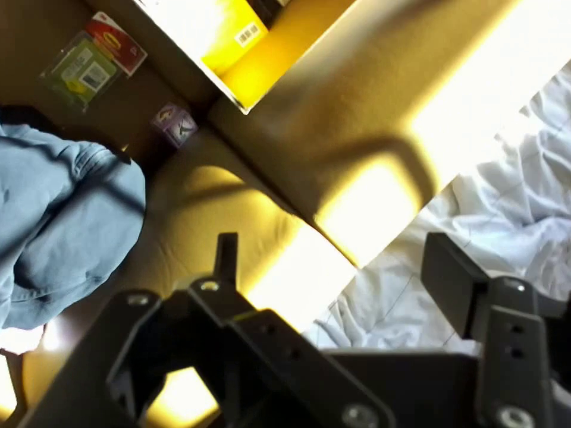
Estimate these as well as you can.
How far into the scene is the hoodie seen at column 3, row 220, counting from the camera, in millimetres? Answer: 655
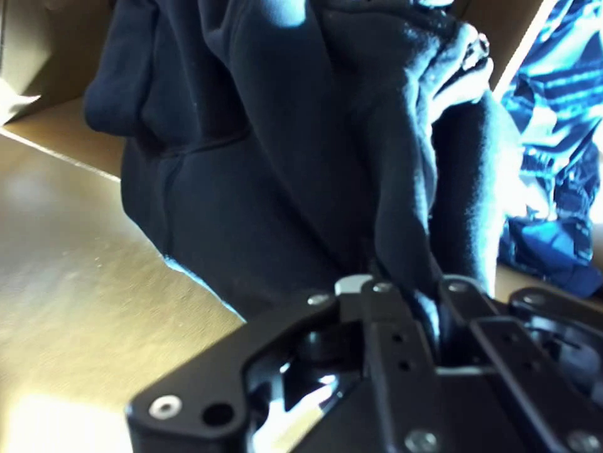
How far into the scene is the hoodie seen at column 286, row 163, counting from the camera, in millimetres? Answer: 162
